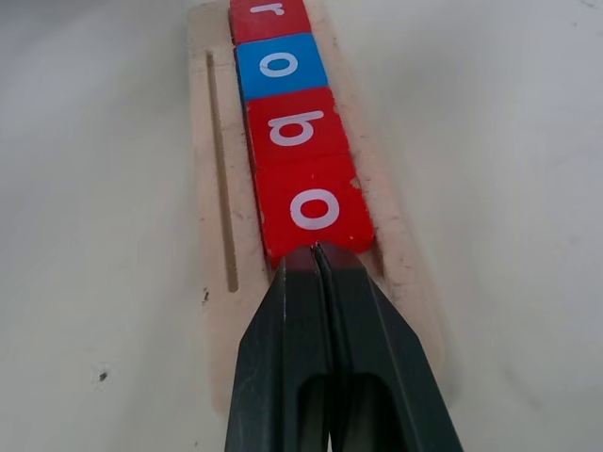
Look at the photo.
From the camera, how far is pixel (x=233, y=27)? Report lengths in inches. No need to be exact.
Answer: 6 inches
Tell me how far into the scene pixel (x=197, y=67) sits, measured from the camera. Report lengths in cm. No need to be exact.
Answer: 15 centimeters
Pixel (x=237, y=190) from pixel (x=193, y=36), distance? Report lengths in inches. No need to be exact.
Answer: 3 inches
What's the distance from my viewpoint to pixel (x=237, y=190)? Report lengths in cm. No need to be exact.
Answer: 12 centimeters
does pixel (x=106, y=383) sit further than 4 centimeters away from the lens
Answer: Yes
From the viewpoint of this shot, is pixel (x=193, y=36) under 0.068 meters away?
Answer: No
